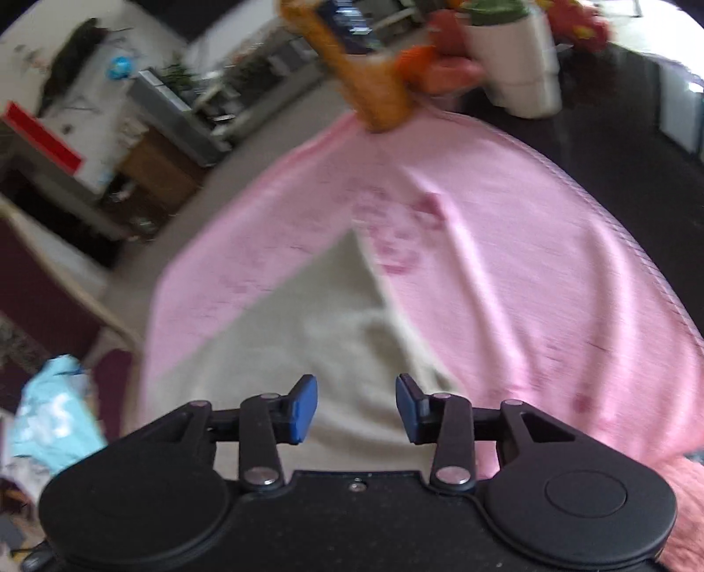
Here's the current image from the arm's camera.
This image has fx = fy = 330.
the white pot z distance from camera = 9.6 inches.
pixel of the orange bottle = (x=361, y=83)
